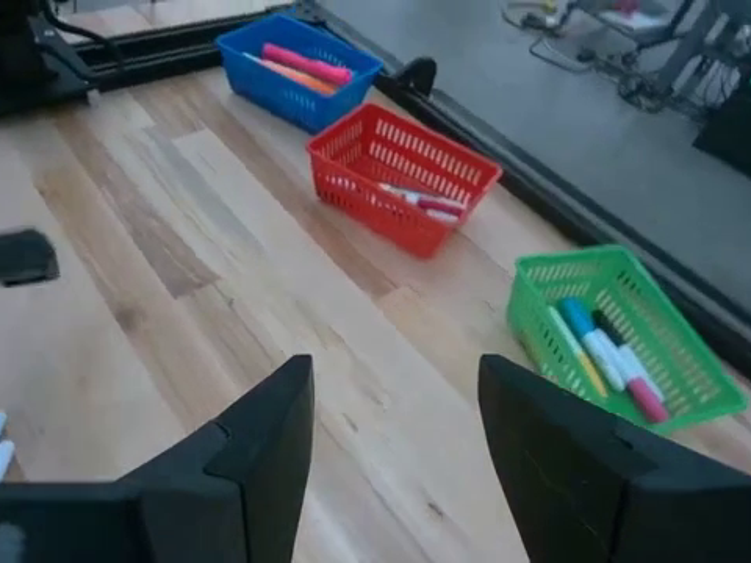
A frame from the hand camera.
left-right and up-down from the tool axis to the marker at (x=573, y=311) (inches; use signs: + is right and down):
[7.1, 4.7]
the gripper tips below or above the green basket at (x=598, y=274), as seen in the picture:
below
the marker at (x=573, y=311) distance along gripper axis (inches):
11.8
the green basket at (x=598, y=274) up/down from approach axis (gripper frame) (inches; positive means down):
3.5
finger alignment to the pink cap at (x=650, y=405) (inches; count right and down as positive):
[8.6, 6.5]
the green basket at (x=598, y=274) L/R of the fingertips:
right
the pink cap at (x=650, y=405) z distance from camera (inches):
14.9
